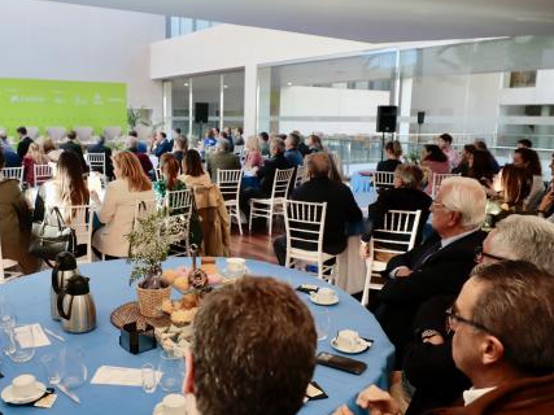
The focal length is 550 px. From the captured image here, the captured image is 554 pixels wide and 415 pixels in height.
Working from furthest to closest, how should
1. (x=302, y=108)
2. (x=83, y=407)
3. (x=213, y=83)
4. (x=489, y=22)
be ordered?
(x=213, y=83)
(x=302, y=108)
(x=489, y=22)
(x=83, y=407)

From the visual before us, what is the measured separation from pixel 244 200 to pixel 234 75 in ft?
24.0

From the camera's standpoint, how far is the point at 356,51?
11.3m

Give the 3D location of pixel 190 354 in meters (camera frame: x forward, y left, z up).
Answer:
(0.85, 0.14, -0.23)

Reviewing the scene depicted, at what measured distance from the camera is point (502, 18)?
269 inches

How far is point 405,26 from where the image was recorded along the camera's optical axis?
7363 millimetres

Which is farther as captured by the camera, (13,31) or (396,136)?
(13,31)

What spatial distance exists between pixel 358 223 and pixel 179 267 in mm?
2427

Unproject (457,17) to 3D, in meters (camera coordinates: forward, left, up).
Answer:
(6.70, -1.97, 2.13)

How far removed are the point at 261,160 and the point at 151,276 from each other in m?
6.96

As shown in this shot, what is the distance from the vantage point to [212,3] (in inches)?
219

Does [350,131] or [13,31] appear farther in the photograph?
[13,31]

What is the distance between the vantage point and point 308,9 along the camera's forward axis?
6045mm

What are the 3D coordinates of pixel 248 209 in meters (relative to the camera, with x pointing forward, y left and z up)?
(8.38, 0.46, -0.04)

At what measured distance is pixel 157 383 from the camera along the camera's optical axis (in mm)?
1685

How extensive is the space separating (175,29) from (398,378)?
16.1 m

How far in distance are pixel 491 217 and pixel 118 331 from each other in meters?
3.22

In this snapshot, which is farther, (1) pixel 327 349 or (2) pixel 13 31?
(2) pixel 13 31

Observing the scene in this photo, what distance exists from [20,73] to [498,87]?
38.6ft

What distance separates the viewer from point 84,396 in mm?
1609

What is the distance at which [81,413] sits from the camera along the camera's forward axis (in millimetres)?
1519

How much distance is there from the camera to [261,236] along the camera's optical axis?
24.8 ft

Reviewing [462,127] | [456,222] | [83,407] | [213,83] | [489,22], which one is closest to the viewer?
[83,407]
